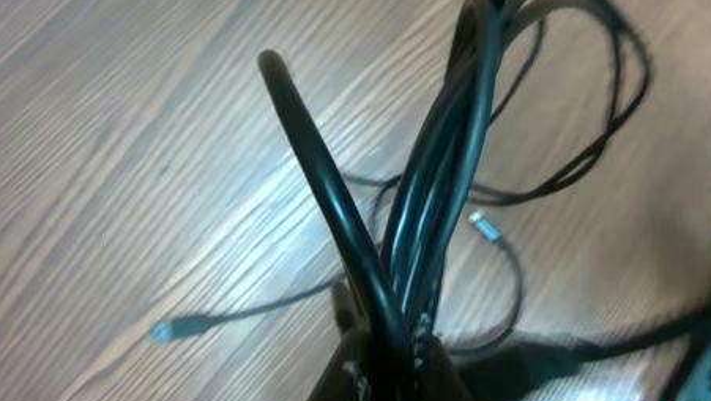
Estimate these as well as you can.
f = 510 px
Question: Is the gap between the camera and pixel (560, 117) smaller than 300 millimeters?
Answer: no

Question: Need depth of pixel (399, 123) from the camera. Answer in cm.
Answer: Estimated at 43.4 centimeters.

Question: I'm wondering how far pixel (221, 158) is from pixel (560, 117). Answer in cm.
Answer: About 29.4 centimeters.

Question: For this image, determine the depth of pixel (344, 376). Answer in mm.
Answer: Estimated at 75 millimeters.

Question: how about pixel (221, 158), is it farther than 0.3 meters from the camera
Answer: yes

